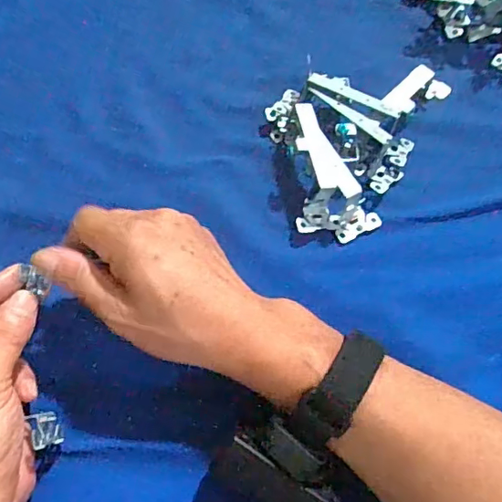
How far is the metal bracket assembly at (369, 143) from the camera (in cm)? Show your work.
Opposite edges: (281, 96), (448, 96)
True span ≈ 11.9 cm
Span in the image = 448 - 281 = 167 px
Focal length ≈ 530 px
Distance = focal length · true span / span in the image = 530 · 11.9 / 167 = 37.8 cm
